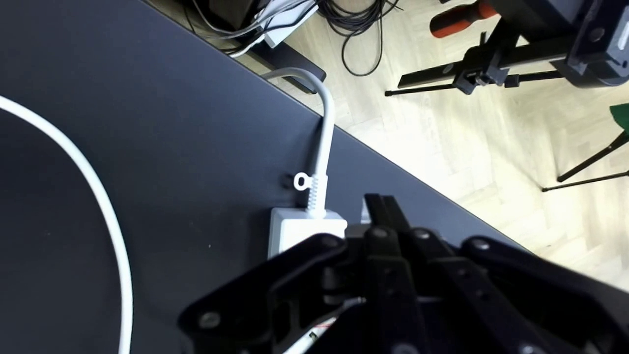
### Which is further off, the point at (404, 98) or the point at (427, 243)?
point at (404, 98)

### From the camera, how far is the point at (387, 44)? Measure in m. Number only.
1.20

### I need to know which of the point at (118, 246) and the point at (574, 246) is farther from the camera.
point at (574, 246)

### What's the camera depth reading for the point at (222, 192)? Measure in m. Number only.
0.27

